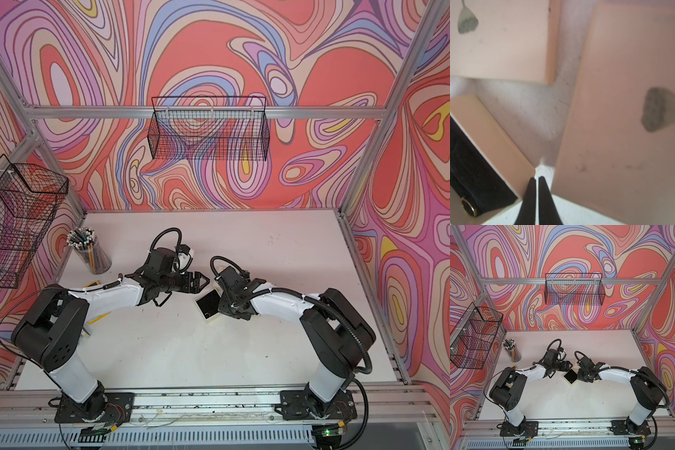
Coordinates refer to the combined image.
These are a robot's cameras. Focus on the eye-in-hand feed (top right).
Let me know whether the open box located at (487, 134) is farther from the camera than 2 in.
(1) Yes
(2) No
Answer:
1
Which has more distance from the camera: the surface at (547, 217) or the surface at (569, 9)?
(1) the surface at (547, 217)
(2) the surface at (569, 9)
Answer:
2
Which of these two is further from the camera: the surface at (485, 157), the surface at (545, 110)?
(1) the surface at (545, 110)
(2) the surface at (485, 157)
Answer:
1
Given the surface at (534, 211) and the surface at (560, 20), return the one farther from the camera.
(1) the surface at (560, 20)
(2) the surface at (534, 211)
Answer:
1
Distance of the surface at (459, 45) from camera < 2 in?
(1) Yes
(2) No
Answer:
2
